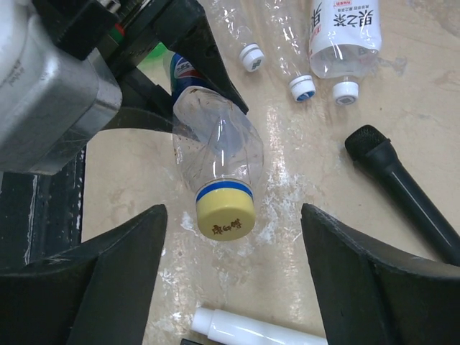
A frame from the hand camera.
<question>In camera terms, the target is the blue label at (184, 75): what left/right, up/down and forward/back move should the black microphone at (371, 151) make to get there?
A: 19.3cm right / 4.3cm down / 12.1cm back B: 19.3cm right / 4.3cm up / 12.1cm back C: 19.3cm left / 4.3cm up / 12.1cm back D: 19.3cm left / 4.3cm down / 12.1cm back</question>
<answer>C</answer>
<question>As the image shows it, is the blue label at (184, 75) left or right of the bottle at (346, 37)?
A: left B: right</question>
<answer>A</answer>
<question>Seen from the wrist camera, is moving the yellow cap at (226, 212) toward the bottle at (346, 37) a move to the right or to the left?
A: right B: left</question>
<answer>A</answer>
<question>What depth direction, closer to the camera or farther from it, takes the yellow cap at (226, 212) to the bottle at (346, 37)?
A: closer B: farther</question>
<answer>B</answer>
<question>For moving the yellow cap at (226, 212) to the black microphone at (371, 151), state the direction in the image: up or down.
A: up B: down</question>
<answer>A</answer>
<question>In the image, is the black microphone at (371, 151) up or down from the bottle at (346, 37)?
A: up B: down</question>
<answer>B</answer>
